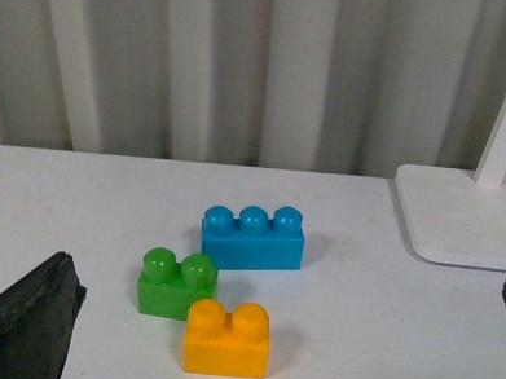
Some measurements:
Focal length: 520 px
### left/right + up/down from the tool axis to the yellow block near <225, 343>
1.8 cm to the left, 23.3 cm down

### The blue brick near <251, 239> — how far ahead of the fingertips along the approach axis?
30.8 cm

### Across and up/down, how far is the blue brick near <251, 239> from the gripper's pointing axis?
0.4 cm to the right, 22.5 cm down

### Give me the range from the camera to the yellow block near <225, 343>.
38.4 cm

